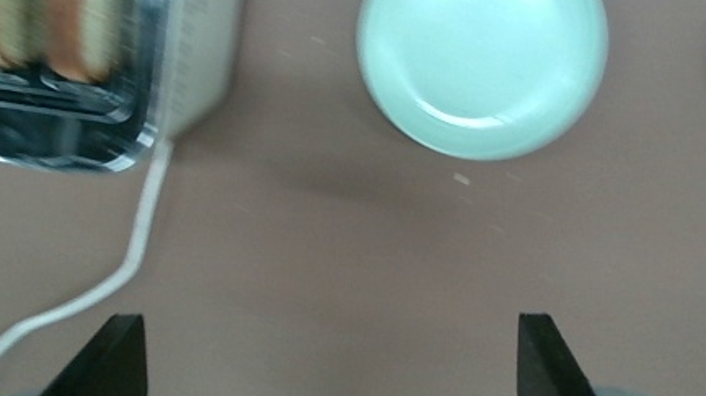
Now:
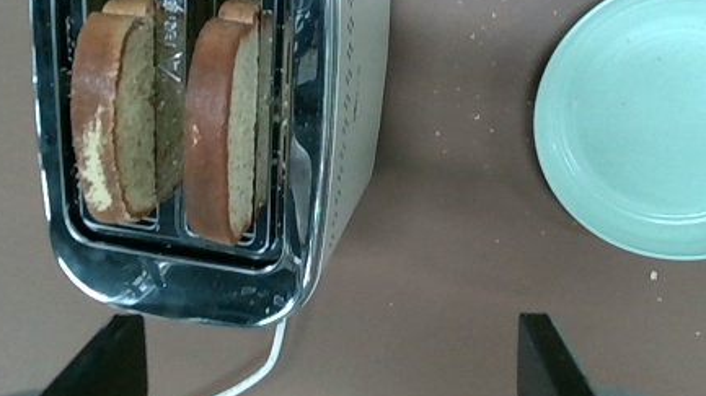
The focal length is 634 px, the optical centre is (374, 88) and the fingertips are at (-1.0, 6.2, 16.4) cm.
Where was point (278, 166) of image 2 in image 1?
[129, 30]
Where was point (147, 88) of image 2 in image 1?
out of view
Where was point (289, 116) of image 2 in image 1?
out of view
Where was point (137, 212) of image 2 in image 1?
[6, 56]
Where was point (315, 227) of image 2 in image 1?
[159, 82]
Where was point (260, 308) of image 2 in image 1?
[111, 153]
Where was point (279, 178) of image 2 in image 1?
[129, 40]
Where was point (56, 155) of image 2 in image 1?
out of view
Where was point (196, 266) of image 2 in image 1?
[55, 116]
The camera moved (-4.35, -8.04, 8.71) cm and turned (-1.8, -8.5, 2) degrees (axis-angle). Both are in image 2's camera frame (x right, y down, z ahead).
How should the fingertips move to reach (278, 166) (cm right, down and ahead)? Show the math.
In image 1: (129, 30)
Lens distortion: small
Without the rotation = (129, 30) rotated by (1.8, 8.5, -2) degrees = (229, 19)
Disparity in y = 19 − 166 = -147 px
Pixels from centre = 19 − 88 = -69 px
Depth = (focal length × move down − pixels from centre × move ahead) ÷ disparity = (634 × (-8.04) − (-69) × 8.71) ÷ (-147) = (-5097.36 − (-600.99)) ÷ (-147) = -4496.37 ÷ (-147) = 30.6 cm
Right of the camera = (x − centre x) × depth ÷ focal length = (278 − 374) × 30.6 ÷ 634 = -4.6 cm
Down from the camera = (y − centre y) × depth ÷ focal length = (166 − 88) × 30.6 ÷ 634 = 3.8 cm
From the fingertips = (right, down, depth) − fingertips = (-4.6, 3.8, 30.6) − (-1.0, 6.2, 16.4) = (-3.6, -2.4, 14.2) cm
Would the fingertips close on that exact spot? no
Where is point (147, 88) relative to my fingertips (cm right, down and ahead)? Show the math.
In image 1: out of view, so can't triangulate
Depth by eye ≈ 29.2 cm
Right of the camera = (x − centre x) × depth ÷ focal length = (147 − 374) × 29.2 ÷ 634 = -10.5 cm
Down from the camera = (y − centre y) × depth ÷ focal length = (88 − 88) × 29.2 ÷ 634 = 0.0 cm
From the fingertips = (right, down, depth) − fingertips = (-10.5, 0.0, 29.2) − (-1.0, 6.2, 16.4) = (-9.5, -6.2, 12.8) cm
Would the fingertips close on that exact spot? no
